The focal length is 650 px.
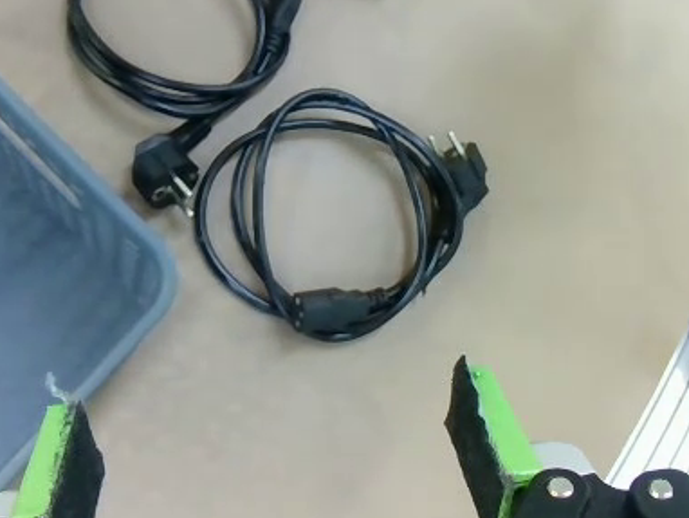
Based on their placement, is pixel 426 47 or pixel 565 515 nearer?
pixel 565 515

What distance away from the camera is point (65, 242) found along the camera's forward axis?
14.60 inches

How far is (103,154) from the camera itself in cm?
39.1

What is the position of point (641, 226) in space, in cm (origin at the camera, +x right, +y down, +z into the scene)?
(24.1, -2.5, 49.4)

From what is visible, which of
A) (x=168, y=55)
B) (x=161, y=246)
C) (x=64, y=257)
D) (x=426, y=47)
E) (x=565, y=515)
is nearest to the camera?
(x=565, y=515)

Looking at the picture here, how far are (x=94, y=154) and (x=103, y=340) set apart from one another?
118 mm

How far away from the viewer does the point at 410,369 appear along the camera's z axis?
1.362 ft

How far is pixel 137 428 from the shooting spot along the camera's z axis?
1.185ft

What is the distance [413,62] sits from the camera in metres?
0.469

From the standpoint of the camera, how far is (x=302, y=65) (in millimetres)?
443

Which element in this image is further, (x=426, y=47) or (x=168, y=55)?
(x=426, y=47)

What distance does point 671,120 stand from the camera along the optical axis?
0.533 metres

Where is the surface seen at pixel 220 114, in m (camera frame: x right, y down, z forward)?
(-0.078, -0.093, 0.407)

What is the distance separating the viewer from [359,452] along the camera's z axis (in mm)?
394

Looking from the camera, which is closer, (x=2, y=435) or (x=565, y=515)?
(x=565, y=515)

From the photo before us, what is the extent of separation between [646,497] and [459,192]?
34.3 cm

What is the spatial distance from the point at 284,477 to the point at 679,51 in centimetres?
52.2

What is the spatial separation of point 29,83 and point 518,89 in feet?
1.180

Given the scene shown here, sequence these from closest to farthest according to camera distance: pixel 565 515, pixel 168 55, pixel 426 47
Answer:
pixel 565 515
pixel 168 55
pixel 426 47

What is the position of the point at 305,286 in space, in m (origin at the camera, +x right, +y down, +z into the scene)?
(-0.024, 0.017, 0.408)

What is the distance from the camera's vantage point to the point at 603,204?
488 mm

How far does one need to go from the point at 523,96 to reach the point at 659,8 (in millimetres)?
225

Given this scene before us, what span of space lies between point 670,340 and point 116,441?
1.360 feet
